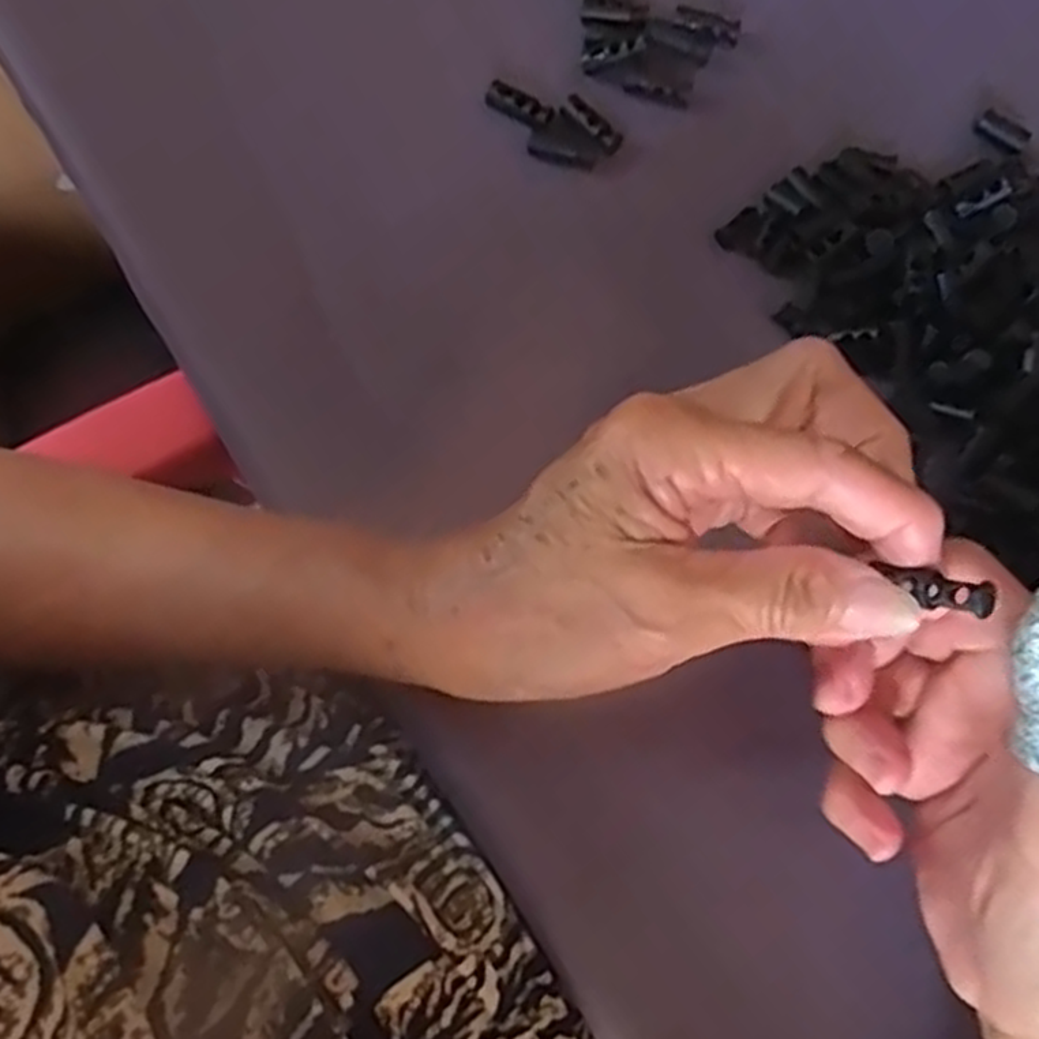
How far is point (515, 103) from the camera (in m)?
0.344
